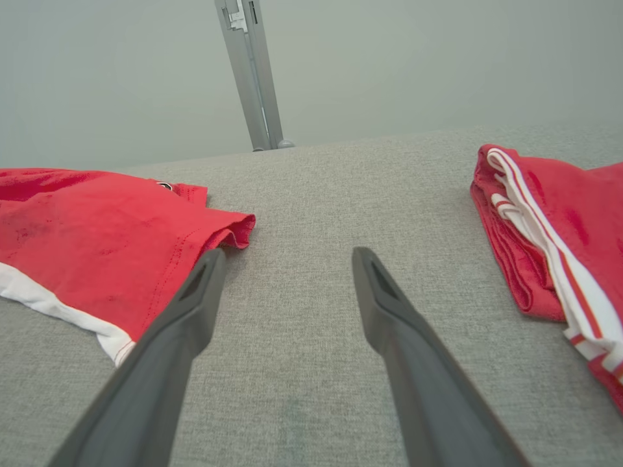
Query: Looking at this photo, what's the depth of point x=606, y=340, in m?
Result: 0.136 metres
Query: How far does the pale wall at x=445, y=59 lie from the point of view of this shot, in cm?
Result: 57.3 centimetres
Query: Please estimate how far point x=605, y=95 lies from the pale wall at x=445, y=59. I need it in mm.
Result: 301 millimetres
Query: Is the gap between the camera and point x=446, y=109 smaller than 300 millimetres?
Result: No
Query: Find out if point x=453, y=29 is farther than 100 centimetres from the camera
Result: No
